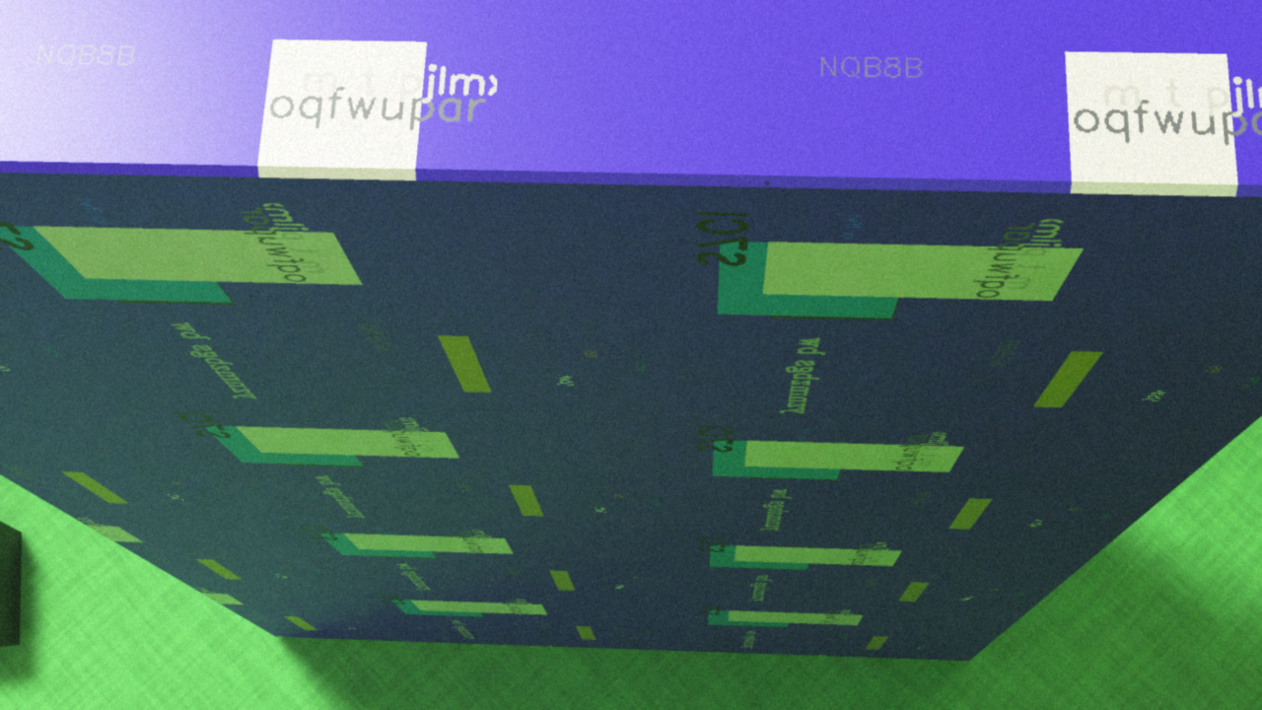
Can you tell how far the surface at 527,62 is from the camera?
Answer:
Its depth is about 147 millimeters.
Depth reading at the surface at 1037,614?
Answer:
Roughly 428 millimeters from the viewpoint.
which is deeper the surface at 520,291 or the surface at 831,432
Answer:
The surface at 831,432 is the more distant one.
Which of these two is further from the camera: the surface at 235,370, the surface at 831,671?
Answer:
The surface at 831,671 lies farther out.
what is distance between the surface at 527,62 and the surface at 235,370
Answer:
Looks like 74 millimeters.
